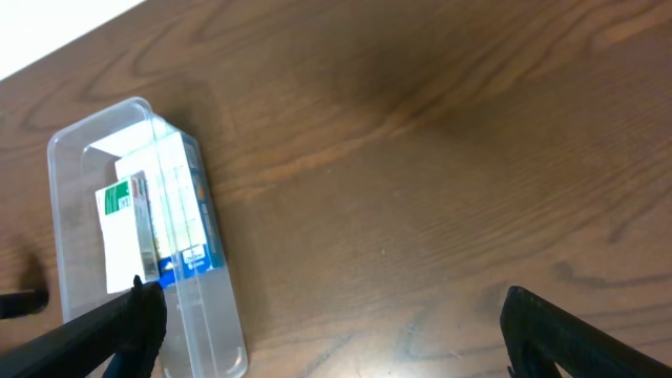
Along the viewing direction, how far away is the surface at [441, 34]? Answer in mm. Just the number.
384
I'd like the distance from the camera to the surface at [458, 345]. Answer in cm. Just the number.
32.7
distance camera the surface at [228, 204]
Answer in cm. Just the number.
41.1
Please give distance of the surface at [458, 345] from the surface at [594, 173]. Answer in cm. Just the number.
21.1
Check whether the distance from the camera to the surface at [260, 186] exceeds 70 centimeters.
No
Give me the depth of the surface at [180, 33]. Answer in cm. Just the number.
47.5
